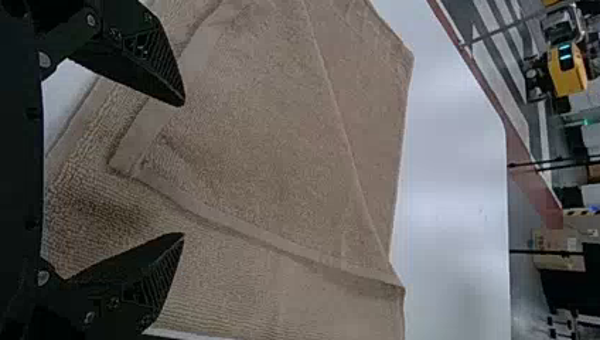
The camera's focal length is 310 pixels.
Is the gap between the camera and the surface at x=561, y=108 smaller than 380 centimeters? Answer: Nope.
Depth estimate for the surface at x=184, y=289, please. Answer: 21.1 centimeters.
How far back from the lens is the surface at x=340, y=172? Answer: 33.3 centimeters.
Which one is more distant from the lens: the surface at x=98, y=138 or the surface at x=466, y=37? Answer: The surface at x=466, y=37.
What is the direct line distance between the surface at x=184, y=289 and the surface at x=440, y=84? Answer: 53.8 centimeters.
